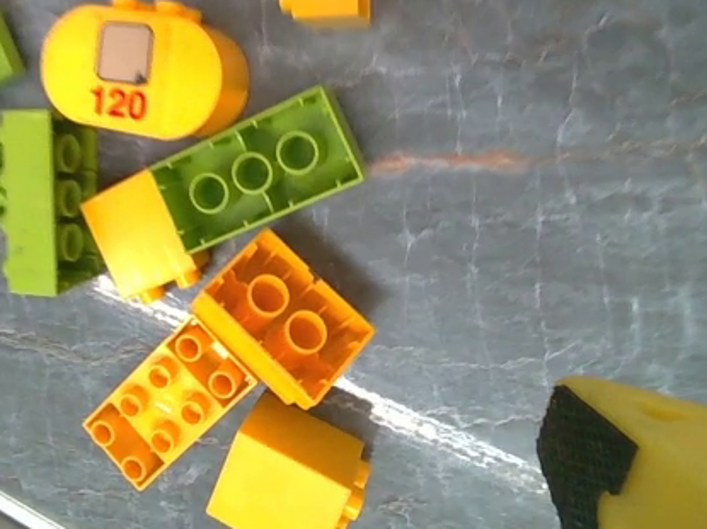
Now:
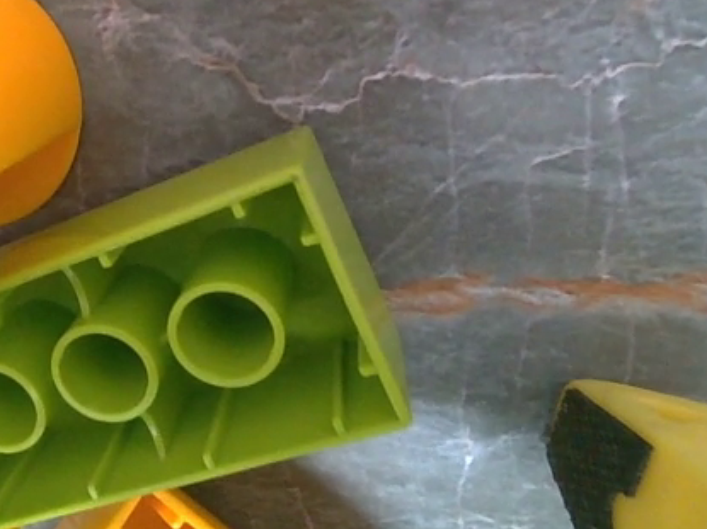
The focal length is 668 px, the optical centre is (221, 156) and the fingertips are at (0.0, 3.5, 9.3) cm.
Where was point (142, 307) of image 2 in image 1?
[267, 148]
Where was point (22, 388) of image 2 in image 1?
[220, 183]
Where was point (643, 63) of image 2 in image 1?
[466, 65]
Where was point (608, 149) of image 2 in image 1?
[456, 99]
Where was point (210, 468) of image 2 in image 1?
[291, 206]
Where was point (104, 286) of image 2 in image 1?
[253, 143]
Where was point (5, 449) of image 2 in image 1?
[210, 211]
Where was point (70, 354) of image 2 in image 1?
[239, 167]
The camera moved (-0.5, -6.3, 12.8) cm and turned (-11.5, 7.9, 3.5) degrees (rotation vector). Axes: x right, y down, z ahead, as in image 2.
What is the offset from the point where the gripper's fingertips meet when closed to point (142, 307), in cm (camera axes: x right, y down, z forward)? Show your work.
Same point in image 1: (267, 148)
Lens distortion: small
With the camera's turn undone = (267, 148) rotated by (11.5, -7.9, -3.5) degrees = (170, 12)
Disparity in y = 12 − 307 = -295 px
Pixels from centre = 12 − 156 = -144 px
Depth = (focal length × move down − pixels from centre × move ahead) ÷ disparity = (668 × (-6.3) − (-144) × 12.8) ÷ (-295) = (-4208.4 − (-1843.2)) ÷ (-295) = -2365.2 ÷ (-295) = 8.0 cm
Right of the camera = (x − centre x) × depth ÷ focal length = (142 − 221) × 8.0 ÷ 668 = -0.9 cm
Down from the camera = (y − centre y) × depth ÷ focal length = (307 − 156) × 8.0 ÷ 668 = 1.8 cm
From the fingertips = (right, down, depth) − fingertips = (-0.9, 1.8, 8.0) − (0.0, 3.5, 9.3) = (-0.9, -1.7, -1.3) cm
Between the fingers? no
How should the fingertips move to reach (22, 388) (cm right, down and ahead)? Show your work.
Same point in image 1: (220, 183)
Lens distortion: small
With the camera's turn undone = (220, 183) rotated by (11.5, -7.9, -3.5) degrees = (124, 50)
Disparity in y = 50 − 388 = -338 px
Pixels from centre = 50 − 156 = -106 px
Depth = (focal length × move down − pixels from centre × move ahead) ÷ disparity = (668 × (-6.3) − (-106) × 12.8) ÷ (-338) = (-4208.4 − (-1356.8)) ÷ (-338) = -2851.6 ÷ (-338) = 8.4 cm
Right of the camera = (x − centre x) × depth ÷ focal length = (22 − 221) × 8.4 ÷ 668 = -2.5 cm
Down from the camera = (y − centre y) × depth ÷ focal length = (388 − 156) × 8.4 ÷ 668 = 2.9 cm
From the fingertips = (right, down, depth) − fingertips = (-2.5, 2.9, 8.4) − (0.0, 3.5, 9.3) = (-2.5, -0.6, -0.9) cm
Between the fingers? maybe
